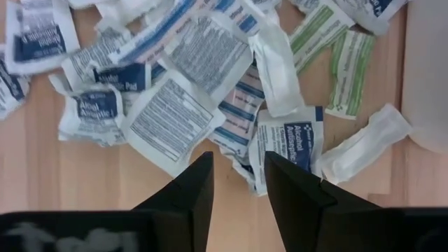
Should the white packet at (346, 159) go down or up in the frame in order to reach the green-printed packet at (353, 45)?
up
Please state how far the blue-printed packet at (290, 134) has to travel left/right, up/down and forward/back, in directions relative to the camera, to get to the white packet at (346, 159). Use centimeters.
right: 3.6 centimetres / down: 1.6 centimetres / back: 0.0 centimetres
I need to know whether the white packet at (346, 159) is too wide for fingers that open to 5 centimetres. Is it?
no
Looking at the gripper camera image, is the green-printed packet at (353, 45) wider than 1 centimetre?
yes
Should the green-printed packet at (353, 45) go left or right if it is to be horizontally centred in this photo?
left
